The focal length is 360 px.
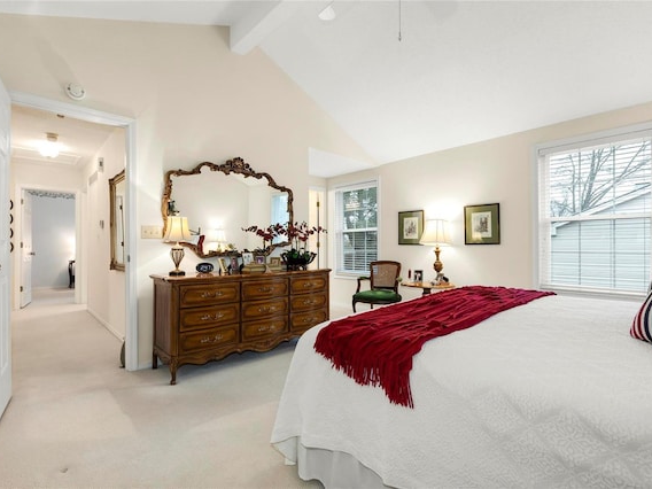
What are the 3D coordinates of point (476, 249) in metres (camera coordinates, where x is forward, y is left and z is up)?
(4.43, -1.82, -0.06)

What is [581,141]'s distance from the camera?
367 cm

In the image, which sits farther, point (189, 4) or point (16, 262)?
point (16, 262)

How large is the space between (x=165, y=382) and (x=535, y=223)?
389 cm

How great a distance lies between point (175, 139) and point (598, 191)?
414 centimetres

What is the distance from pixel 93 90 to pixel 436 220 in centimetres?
374

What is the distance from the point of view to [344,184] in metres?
6.04

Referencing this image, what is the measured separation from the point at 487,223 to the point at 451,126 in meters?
1.20

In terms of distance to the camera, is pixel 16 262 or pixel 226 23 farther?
pixel 16 262

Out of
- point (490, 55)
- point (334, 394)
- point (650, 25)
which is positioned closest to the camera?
point (334, 394)

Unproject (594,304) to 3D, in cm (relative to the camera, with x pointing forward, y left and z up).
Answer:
(223, -161, -36)

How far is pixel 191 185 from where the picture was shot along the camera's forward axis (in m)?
3.43

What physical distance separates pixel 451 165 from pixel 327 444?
13.0 feet

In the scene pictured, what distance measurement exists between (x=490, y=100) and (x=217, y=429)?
12.5 feet

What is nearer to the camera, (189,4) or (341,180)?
(189,4)

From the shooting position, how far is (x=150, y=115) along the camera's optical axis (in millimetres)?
3202

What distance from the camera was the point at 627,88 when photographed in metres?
3.24

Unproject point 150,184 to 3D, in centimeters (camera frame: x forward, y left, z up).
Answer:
(321, 157, 54)

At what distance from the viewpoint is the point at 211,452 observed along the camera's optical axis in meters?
1.87

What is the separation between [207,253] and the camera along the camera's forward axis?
3.51 metres

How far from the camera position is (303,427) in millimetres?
1541

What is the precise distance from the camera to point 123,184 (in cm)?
411

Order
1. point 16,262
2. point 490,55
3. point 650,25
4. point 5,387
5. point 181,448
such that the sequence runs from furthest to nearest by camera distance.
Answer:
point 16,262, point 490,55, point 650,25, point 5,387, point 181,448
